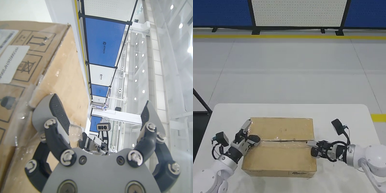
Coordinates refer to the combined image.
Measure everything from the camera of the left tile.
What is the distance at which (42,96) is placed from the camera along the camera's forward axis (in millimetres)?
92

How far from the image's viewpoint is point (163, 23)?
4.903 metres

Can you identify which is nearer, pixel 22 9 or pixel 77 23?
pixel 22 9

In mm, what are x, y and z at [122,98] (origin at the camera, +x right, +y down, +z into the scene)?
(1989, 164, 6652)

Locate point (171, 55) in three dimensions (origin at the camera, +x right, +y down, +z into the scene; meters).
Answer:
(3.944, -2.194, 4.329)

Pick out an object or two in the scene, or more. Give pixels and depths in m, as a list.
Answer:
- box [7,73]: 0.090 m

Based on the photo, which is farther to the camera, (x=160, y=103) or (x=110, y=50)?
(x=160, y=103)

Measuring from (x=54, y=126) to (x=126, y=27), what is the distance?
260.6 cm

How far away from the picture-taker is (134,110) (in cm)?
625.6

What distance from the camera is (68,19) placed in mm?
1573

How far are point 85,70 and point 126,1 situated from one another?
232.8 cm

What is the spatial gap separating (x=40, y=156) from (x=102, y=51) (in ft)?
9.611

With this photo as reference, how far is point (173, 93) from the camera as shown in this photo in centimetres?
410.4

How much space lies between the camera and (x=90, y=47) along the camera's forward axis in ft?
8.639

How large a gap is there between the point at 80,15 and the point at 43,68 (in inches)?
99.93

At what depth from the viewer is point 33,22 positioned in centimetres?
11.5

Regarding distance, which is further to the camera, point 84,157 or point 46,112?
point 46,112

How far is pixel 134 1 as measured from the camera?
1.467 m
